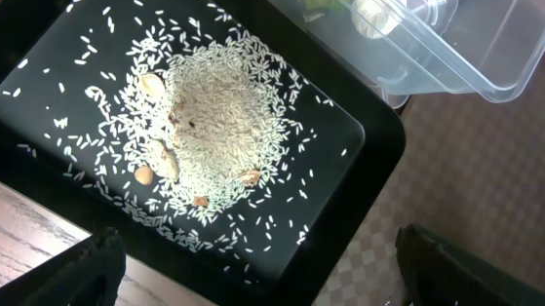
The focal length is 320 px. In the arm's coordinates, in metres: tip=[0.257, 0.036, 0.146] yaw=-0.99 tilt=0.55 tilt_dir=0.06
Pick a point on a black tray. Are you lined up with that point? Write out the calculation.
Black tray: pixel (291, 272)
Where the gripper would land: (198, 177)
Gap right in the picture: about 0.075 m
Gap up in the picture: about -0.079 m
Picture right, in the arm's axes = (cos(yaw), sin(yaw)) = (cos(-0.99), sin(-0.99)) = (0.549, -0.836)
Picture up, in the arm's axes = (-sin(yaw), cos(yaw)) = (0.836, 0.549)
Move = gap right * picture right + gap up * picture up = 0.075 * (0.549, -0.836) + (-0.079) * (0.836, 0.549) = (-0.025, -0.106) m
Target = tip + move = (0.257, 0.036) + (-0.025, -0.106) = (0.232, -0.070) m
Distance to move = sqrt((-0.025)^2 + (-0.106)^2) = 0.109 m
Lined up (within 0.02 m)? 0.109 >= 0.02, so no
